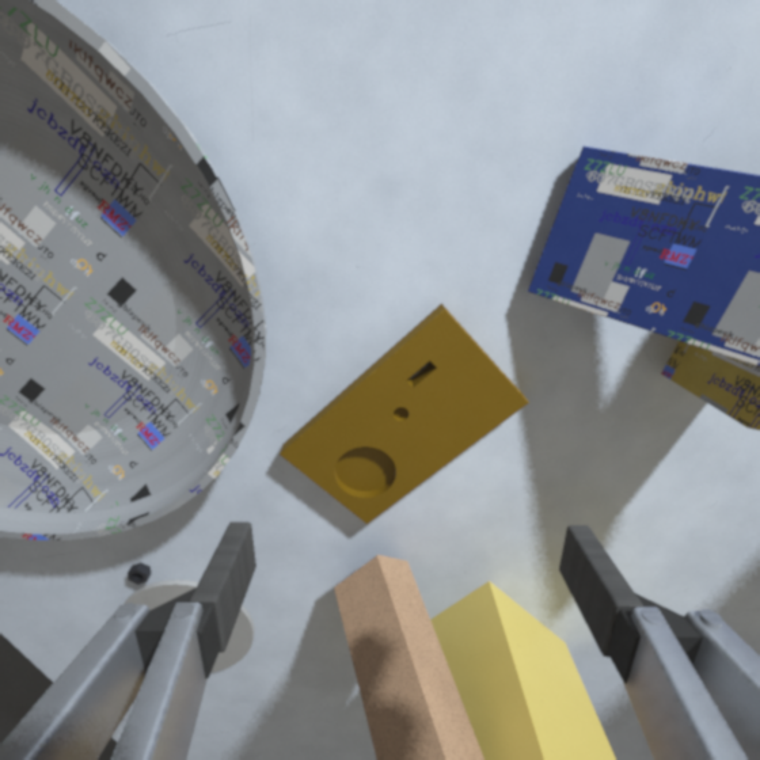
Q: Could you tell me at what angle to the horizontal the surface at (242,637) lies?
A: 0 deg
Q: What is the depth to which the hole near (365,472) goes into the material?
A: 6 mm
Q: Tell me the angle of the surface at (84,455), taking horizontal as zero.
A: 15 deg
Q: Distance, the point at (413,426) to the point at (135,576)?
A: 229 mm
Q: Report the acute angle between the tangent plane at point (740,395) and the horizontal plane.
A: 90 deg
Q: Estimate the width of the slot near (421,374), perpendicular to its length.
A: 6 mm
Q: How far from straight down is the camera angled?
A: 24 deg
